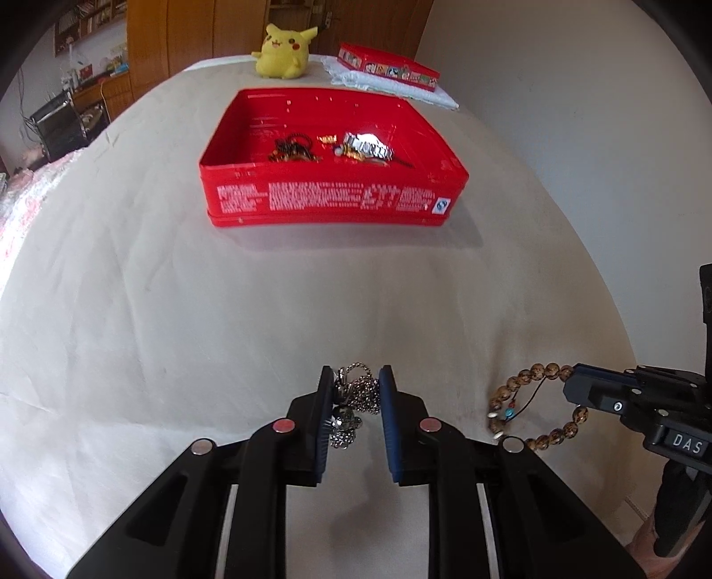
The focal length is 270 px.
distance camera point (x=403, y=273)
23.8 centimeters
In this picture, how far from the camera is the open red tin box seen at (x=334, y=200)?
22.7 centimeters
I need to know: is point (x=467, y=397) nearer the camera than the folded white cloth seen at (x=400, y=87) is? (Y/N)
Y
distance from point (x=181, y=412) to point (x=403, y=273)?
20.9 centimeters
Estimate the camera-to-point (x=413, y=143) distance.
33.3 centimeters
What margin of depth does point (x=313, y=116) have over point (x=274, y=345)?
15.3 centimeters
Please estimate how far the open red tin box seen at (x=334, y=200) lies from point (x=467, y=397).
19.7 centimeters
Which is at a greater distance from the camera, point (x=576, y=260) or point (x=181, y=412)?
point (x=576, y=260)
